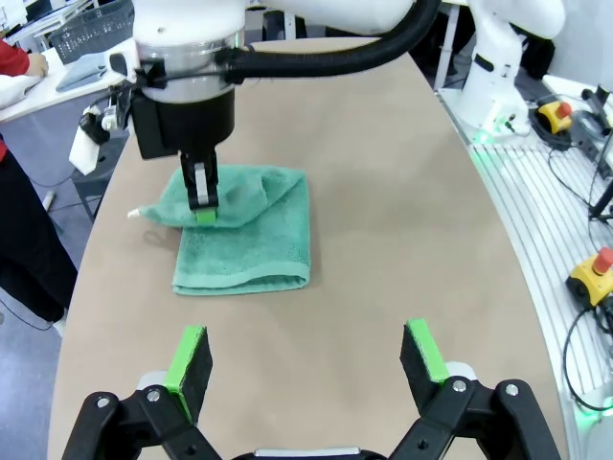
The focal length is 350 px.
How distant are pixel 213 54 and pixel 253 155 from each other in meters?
0.31

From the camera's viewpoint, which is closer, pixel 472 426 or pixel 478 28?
pixel 472 426

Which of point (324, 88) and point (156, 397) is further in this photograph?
point (324, 88)

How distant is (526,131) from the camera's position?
734 mm

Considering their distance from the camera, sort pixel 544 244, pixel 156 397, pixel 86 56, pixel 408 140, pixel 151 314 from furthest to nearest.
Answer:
pixel 86 56, pixel 544 244, pixel 408 140, pixel 151 314, pixel 156 397

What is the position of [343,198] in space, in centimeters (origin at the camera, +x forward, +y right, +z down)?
(47.0, 5.2, -5.2)

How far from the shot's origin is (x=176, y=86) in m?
0.23

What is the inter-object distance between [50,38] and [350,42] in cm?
101.8

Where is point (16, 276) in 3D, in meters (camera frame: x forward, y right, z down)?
(0.896, -0.997, 0.137)

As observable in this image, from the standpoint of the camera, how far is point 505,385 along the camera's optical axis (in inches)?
3.44

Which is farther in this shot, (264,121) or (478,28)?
(478,28)

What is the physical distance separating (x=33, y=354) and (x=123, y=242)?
1.38 meters

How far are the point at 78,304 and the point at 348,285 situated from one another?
1.152ft

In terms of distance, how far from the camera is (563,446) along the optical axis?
0.844ft

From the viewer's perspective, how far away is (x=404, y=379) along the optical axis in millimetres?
328

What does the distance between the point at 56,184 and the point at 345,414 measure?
2.29 metres

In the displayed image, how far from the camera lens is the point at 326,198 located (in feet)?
1.55

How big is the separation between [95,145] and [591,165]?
3.575ft

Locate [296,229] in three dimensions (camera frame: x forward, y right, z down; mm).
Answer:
(441, -12, -9)

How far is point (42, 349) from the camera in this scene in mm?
1214

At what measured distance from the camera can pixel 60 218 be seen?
1.66 metres

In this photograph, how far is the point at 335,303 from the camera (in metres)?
0.38

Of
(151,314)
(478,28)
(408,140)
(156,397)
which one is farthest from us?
(478,28)
